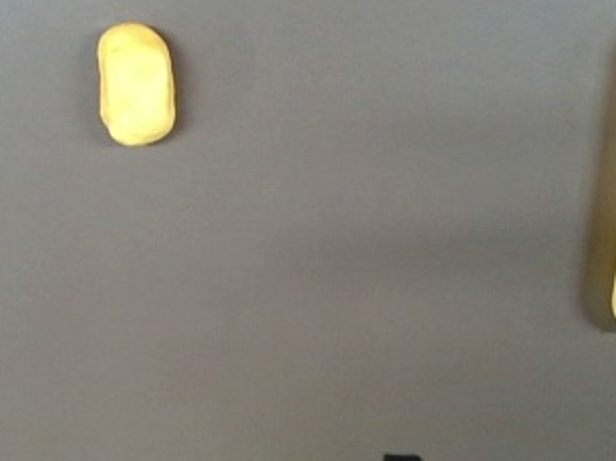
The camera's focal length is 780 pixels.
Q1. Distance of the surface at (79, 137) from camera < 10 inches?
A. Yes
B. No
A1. B

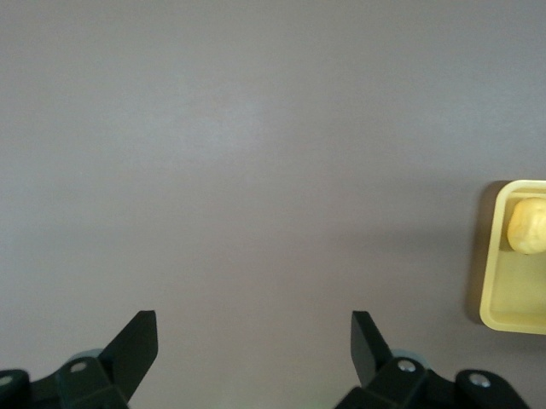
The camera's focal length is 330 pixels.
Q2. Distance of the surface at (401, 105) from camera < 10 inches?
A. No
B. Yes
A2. A

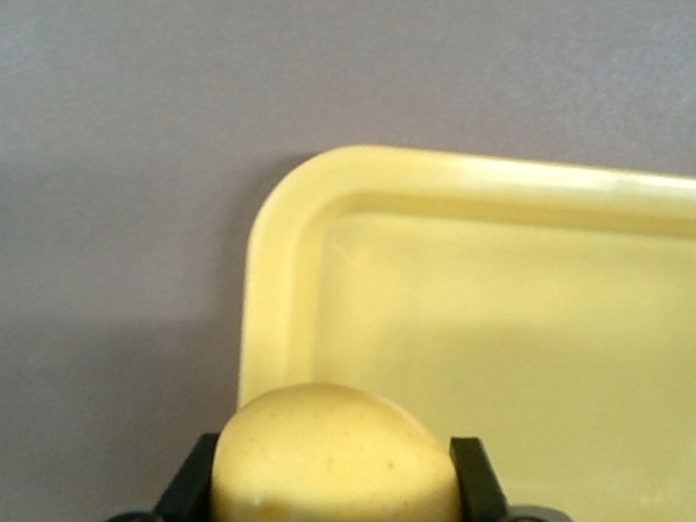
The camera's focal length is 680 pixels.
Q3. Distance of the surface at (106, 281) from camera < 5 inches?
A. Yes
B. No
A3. B

